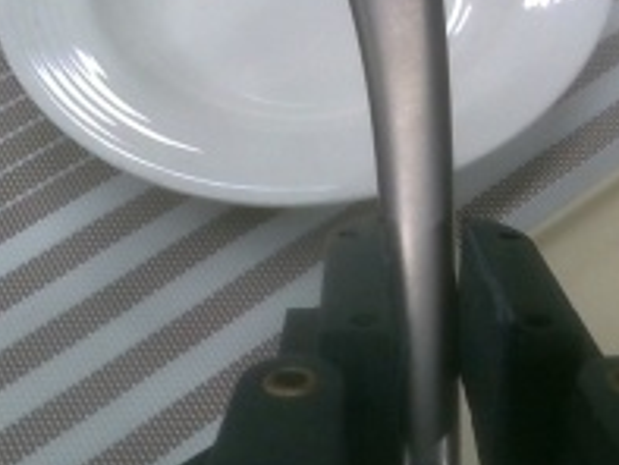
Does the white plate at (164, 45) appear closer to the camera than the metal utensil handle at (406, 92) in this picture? No.
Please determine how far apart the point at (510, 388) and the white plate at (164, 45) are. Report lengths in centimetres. Approximately 21 centimetres.
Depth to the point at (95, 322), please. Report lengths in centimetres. 22 centimetres or so.
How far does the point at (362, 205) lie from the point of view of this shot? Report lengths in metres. Its depth is about 0.23 metres.
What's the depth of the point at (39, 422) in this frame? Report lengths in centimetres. About 20 centimetres from the camera.
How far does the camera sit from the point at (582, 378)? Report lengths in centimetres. Estimated at 7 centimetres.
